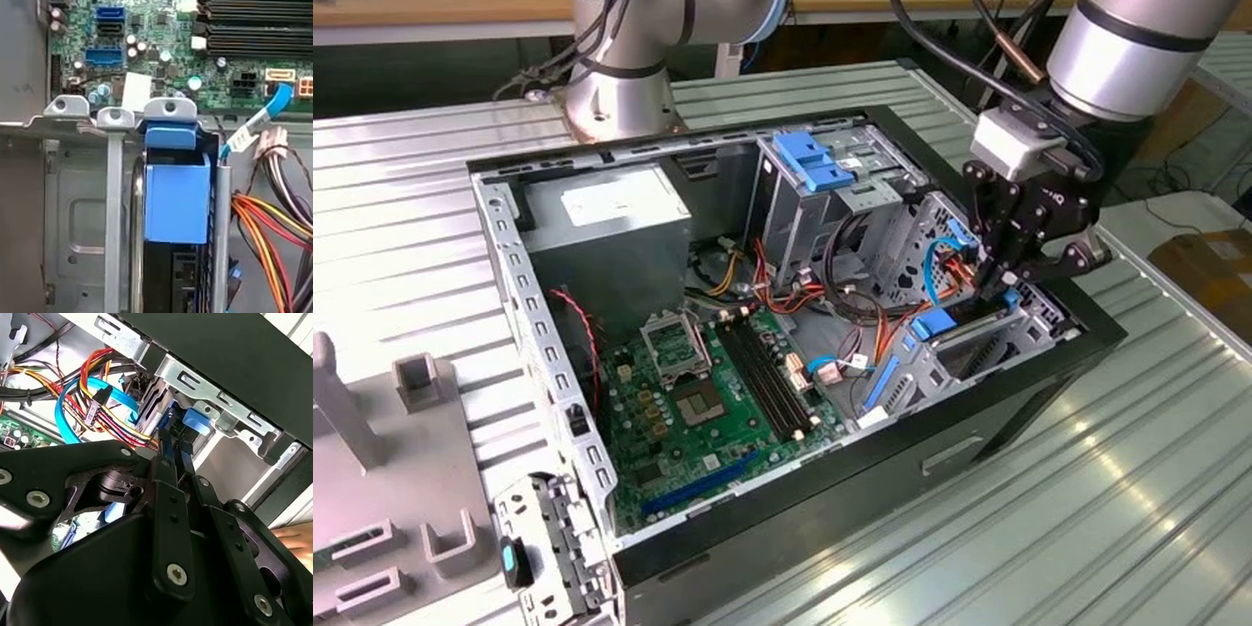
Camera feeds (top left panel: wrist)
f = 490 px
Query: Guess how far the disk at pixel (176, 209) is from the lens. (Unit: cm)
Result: ~16.0 centimetres.
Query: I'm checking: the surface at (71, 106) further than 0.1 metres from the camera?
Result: Yes.
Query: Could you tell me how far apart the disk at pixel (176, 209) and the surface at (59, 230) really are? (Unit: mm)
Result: ~173 millimetres.
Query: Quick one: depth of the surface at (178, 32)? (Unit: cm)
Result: ~29.8 centimetres.
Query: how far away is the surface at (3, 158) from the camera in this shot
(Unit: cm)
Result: ~23.1 centimetres.
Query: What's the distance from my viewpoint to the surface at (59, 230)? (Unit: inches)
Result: ~12.4 inches.
